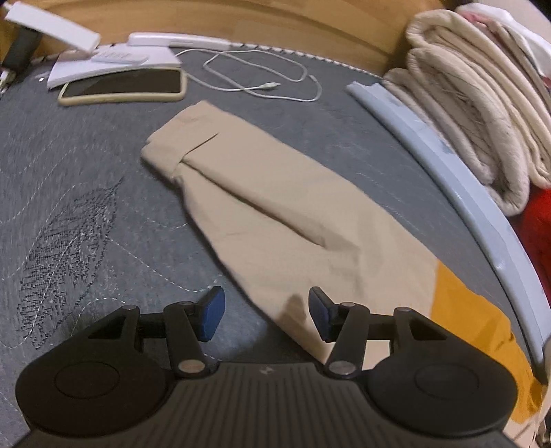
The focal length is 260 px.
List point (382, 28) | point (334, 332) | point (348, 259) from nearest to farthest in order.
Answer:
point (334, 332) → point (348, 259) → point (382, 28)

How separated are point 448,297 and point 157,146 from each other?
0.362 meters

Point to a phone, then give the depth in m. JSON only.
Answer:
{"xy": [121, 86], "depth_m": 0.260}

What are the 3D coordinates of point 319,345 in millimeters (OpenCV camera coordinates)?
(36, 86, 168)

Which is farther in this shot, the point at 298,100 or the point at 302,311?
the point at 298,100

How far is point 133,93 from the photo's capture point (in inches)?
10.15

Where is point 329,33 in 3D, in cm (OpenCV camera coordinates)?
(16.0, -52.1, 52.1)

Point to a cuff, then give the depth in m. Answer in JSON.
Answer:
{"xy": [172, 148], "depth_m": 0.215}

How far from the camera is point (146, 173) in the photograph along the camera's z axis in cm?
20.9

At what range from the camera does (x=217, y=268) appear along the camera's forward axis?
0.185 metres

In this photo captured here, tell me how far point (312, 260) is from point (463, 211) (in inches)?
16.67

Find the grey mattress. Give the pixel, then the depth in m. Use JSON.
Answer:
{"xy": [69, 172], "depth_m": 0.179}

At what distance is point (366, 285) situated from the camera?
0.668 feet

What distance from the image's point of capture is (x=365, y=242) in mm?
227

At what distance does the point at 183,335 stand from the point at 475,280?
0.442m

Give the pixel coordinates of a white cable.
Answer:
(262, 72)

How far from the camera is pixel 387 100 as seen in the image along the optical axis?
515 mm

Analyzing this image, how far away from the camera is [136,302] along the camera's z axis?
14.7 centimetres

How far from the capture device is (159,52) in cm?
34.9

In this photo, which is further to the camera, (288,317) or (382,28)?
(382,28)

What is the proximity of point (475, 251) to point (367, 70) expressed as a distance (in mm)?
673
